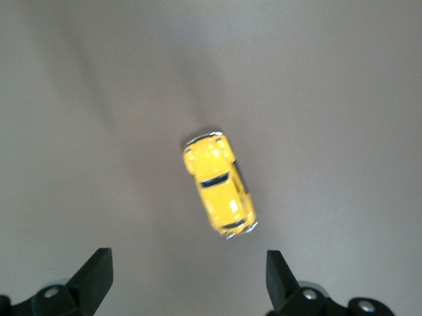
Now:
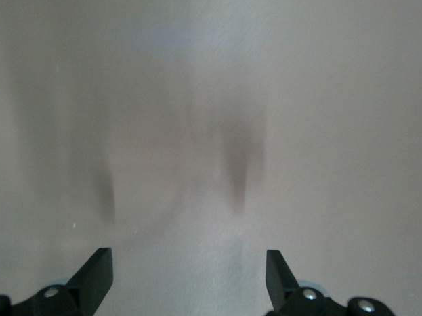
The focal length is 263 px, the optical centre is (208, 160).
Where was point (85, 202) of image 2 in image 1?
[212, 263]
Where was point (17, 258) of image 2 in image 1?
[186, 297]
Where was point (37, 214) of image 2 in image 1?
[189, 274]
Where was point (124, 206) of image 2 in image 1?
[234, 259]
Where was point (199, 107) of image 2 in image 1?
[260, 196]
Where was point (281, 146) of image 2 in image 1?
[319, 202]
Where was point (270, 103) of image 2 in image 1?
[304, 179]
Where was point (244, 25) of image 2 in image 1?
[272, 141]
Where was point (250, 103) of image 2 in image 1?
[291, 184]
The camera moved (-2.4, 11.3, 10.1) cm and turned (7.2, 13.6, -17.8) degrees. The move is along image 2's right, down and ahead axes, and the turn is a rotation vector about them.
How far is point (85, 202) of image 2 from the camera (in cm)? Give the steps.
Same point in image 1: (212, 263)
Lens distortion: small
With the camera's turn undone = (212, 263) rotated by (-7.2, -13.6, 17.8) degrees = (107, 294)
Disparity in y = 294 - 202 = 92 px
Pixels from centre = 294 - 160 = 134 px
Depth = (focal length * move down - pixels from centre * move ahead) / disparity = (263 * 11.3 - 134 * 10.1) / 92 = (2971.9 - 1353.4) / 92 = 1618.5 / 92 = 17.6 cm
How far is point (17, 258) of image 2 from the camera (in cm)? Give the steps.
Same point in image 1: (186, 297)
Lens distortion: small
With the camera's turn undone = (186, 297) rotated by (-7.2, -13.6, 17.8) degrees = (63, 328)
Disparity in y = 328 - 258 = 70 px
Pixels from centre = 328 - 160 = 168 px
Depth = (focal length * move down - pixels from centre * move ahead) / disparity = (263 * 11.3 - 168 * 10.1) / 70 = (2971.9 - 1696.8) / 70 = 1275.1 / 70 = 18.2 cm
